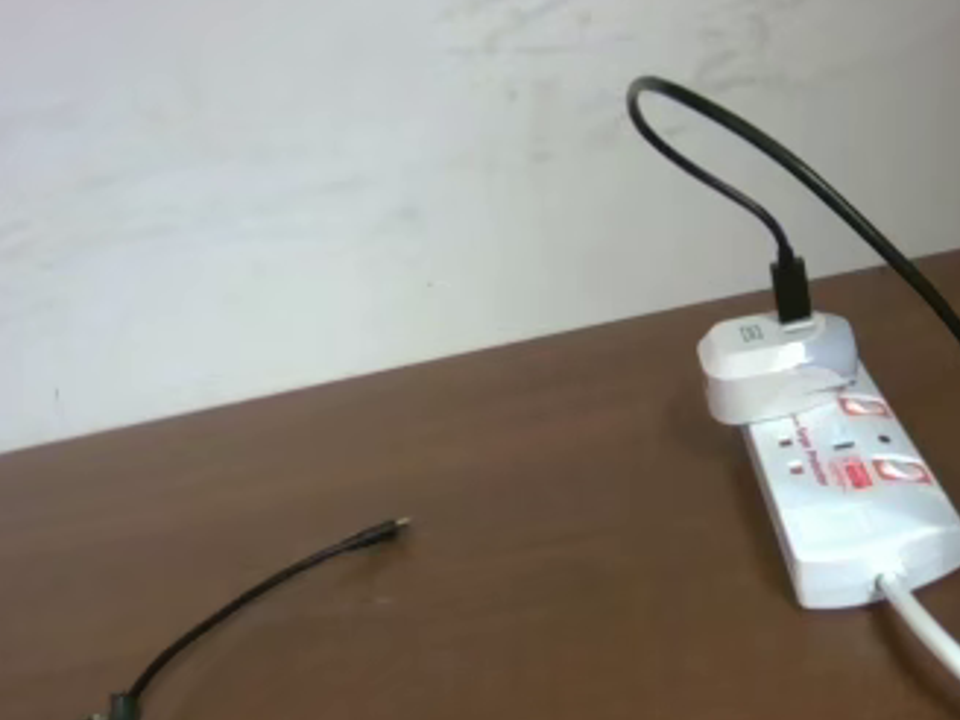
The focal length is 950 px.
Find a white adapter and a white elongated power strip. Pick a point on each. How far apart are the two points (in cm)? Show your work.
White adapter: at (780, 367), depth ≈ 41.7 cm
White elongated power strip: at (864, 516), depth ≈ 35.4 cm
Gap across the image ≈ 6.3 cm
Depth gap = 41.7 - 35.4 = 6.3 cm
Total distance = sqrt(gap across the image^2 + depth gap^2) = sqrt(6.3^2 + 6.3^2) = 8.9 cm
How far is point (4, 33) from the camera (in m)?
0.53
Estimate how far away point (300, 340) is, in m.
0.62
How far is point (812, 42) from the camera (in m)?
0.55
